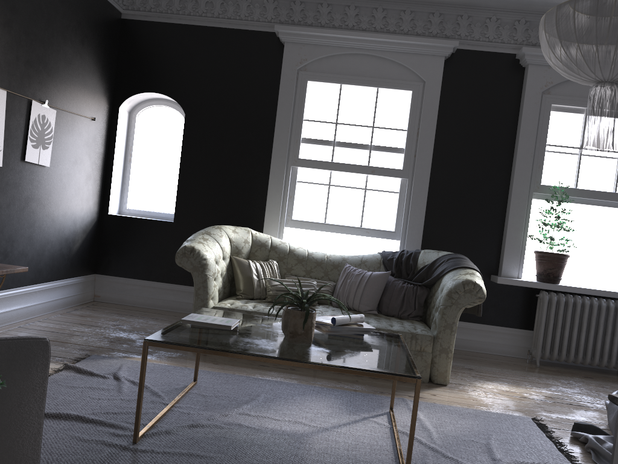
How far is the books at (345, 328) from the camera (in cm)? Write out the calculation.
Endpoints: (315, 328), (374, 327)
Real span: about 38.5 cm
Span in the image = sqrt((374 - 315)^2 + (328 - 327)^2) = 59 px
Focal length: about 540 px
Depth = focal length * real span / span in the image = 540 * 38.5 / 59 = 352.4 cm
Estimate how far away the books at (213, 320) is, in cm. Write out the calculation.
Endpoints: (182, 318), (238, 326)
Real span: about 34.0 cm
Span in the image = sqrt((238 - 182)^2 + (326 - 318)^2) = 57 px
Depth = focal length * real span / span in the image = 540 * 34.0 / 57 = 322.1 cm
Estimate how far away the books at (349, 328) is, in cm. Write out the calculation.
Endpoints: (316, 327), (374, 327)
Real span: about 37.9 cm
Span in the image = 374 - 316 = 58 px
Depth = focal length * real span / span in the image = 540 * 37.9 / 58 = 352.9 cm
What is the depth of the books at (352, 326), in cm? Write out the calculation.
Endpoints: (328, 325), (375, 328)
Real span: about 30.5 cm
Span in the image = sqrt((375 - 328)^2 + (328 - 325)^2) = 47 px
Depth = focal length * real span / span in the image = 540 * 30.5 / 47 = 350.4 cm
